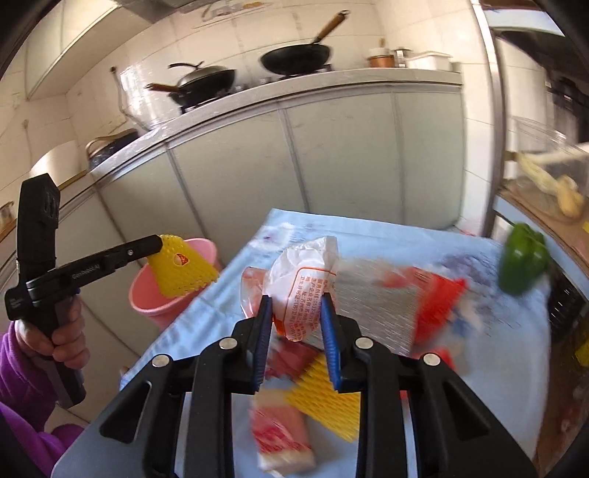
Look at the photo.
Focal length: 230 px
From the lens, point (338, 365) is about 7.0 cm away.
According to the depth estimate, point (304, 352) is 19.5 cm from the camera.
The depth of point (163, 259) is 20.8 cm.
